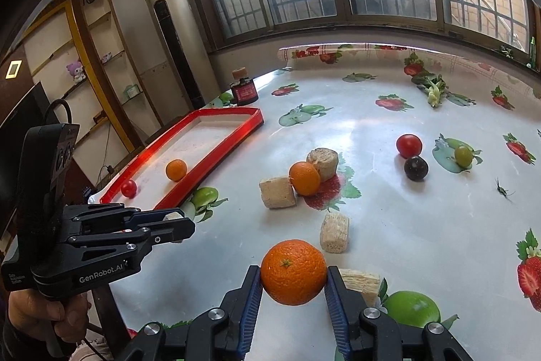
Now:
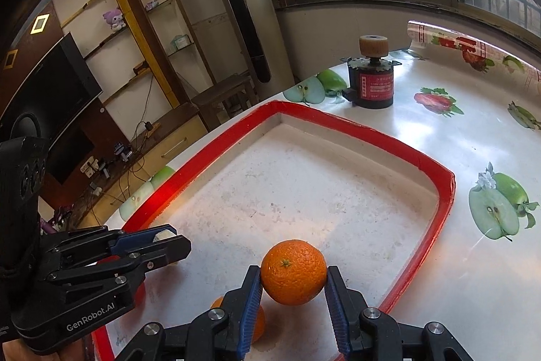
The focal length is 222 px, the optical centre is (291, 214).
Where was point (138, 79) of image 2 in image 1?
[98, 128]
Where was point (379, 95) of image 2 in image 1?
[246, 97]
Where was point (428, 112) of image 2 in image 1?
[275, 97]
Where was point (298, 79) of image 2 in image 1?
hidden
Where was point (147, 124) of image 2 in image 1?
[109, 167]
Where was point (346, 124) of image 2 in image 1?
[223, 110]
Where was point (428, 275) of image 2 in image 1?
[250, 143]
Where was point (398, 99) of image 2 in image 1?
[261, 97]
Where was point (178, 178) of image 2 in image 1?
[153, 147]
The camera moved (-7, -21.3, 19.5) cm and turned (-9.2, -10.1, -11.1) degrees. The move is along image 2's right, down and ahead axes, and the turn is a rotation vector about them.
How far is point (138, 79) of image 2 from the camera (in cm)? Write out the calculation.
Same point in image 1: (98, 128)
Lens distortion: too large to triangulate
Depth ≈ 122.1 cm
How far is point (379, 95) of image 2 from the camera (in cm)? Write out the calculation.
Same point in image 1: (246, 97)
Lens distortion: too large to triangulate
Depth ≈ 22.2 cm
